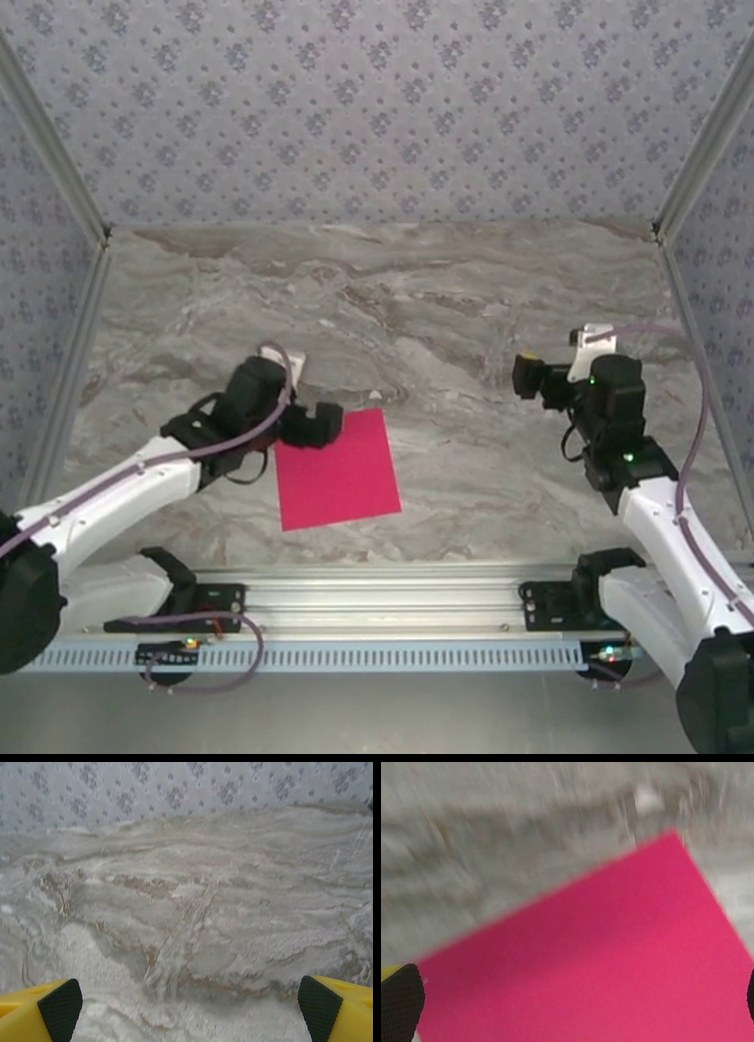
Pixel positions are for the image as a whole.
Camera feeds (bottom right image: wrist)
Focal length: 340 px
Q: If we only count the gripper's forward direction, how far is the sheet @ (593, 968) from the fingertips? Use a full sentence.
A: The remaining forward travel before the fingers are even with the sheet @ (593, 968) is 8.2 centimetres.
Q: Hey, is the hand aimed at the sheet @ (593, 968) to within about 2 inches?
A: no
